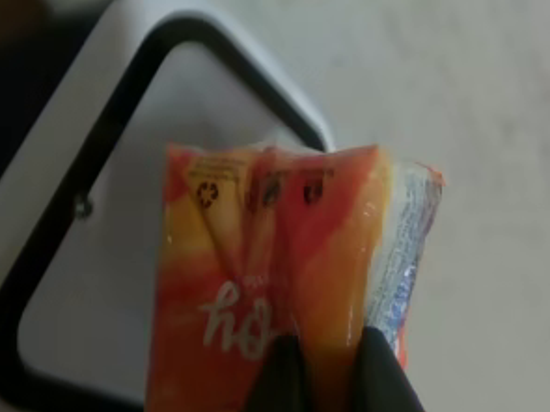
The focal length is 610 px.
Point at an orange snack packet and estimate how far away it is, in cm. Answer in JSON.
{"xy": [295, 228], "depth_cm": 9.3}
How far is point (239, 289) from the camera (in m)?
0.100
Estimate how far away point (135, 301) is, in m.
0.125
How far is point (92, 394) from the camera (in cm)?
11.9
